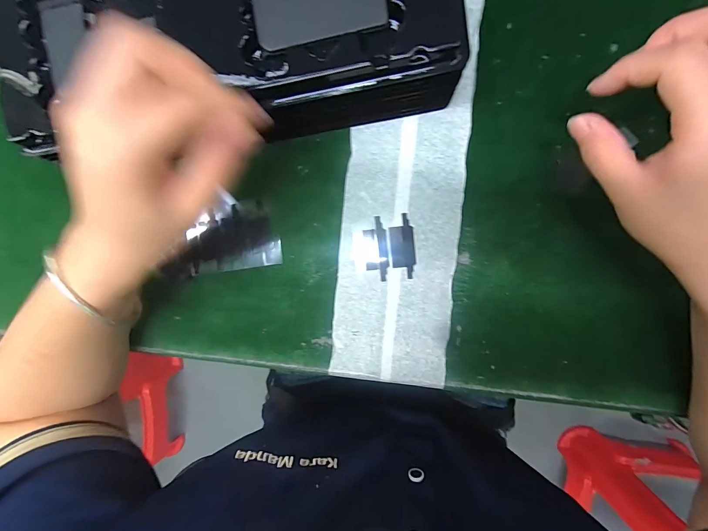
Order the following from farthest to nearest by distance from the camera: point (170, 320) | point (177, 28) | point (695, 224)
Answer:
point (170, 320) → point (177, 28) → point (695, 224)

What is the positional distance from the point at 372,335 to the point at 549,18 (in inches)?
10.55

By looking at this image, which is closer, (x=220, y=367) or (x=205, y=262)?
(x=205, y=262)

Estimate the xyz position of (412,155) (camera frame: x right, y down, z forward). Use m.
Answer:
(0.045, -0.085, 0.247)

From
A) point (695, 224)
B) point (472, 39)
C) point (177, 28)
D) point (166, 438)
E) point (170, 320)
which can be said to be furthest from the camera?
point (166, 438)

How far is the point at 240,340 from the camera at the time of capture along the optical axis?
0.893ft

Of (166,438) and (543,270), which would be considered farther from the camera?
(166,438)

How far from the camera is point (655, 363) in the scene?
23.4 centimetres

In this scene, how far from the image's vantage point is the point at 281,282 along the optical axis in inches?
10.39

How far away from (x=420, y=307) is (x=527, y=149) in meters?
0.143

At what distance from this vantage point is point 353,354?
26.2 cm

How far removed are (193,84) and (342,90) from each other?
8.9 centimetres

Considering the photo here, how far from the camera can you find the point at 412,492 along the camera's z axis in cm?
22.8

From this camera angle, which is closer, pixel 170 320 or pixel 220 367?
pixel 170 320

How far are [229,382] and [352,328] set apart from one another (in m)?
1.036

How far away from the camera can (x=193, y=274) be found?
0.893 feet

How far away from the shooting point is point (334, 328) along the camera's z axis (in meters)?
0.262

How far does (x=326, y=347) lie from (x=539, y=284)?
0.569 ft

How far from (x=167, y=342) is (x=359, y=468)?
19.1cm

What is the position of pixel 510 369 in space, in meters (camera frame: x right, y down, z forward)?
(0.123, 0.081, 0.251)

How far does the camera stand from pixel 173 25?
0.616ft

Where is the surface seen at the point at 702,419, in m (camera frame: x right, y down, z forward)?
(0.240, 0.106, 0.220)

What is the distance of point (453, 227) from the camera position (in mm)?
248
